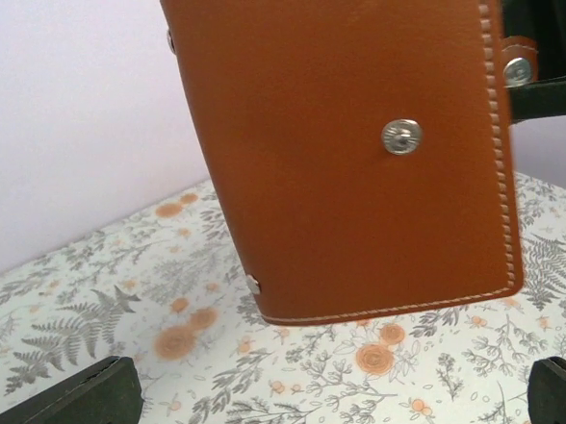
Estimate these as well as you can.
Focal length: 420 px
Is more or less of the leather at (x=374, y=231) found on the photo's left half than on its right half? Less
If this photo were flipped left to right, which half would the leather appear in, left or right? Left
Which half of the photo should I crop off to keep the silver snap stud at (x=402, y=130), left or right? Left
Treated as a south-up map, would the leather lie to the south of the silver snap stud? No
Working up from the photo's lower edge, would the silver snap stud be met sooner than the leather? No
